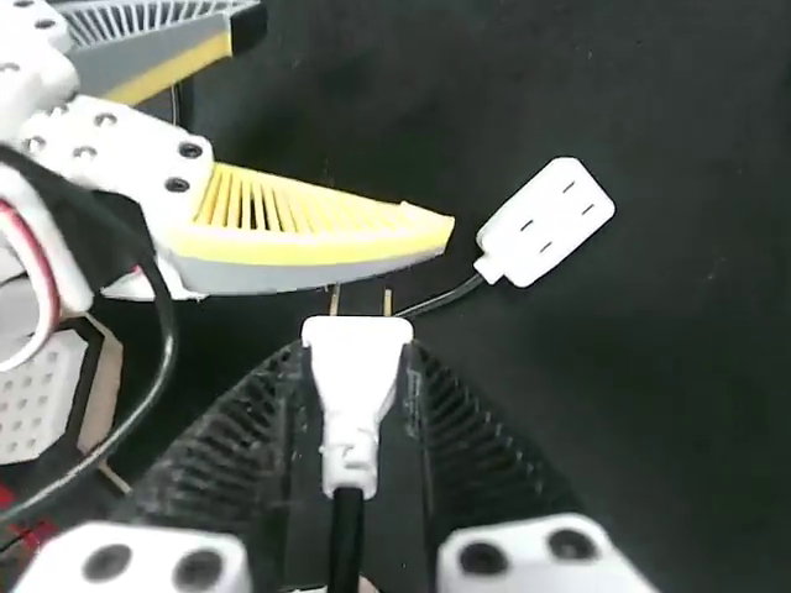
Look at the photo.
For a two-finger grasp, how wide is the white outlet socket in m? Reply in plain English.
About 0.033 meters.
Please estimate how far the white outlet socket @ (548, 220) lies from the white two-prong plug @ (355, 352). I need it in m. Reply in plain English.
approx 0.123 meters
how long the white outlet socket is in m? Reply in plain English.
I'd put the white outlet socket at 0.058 meters.
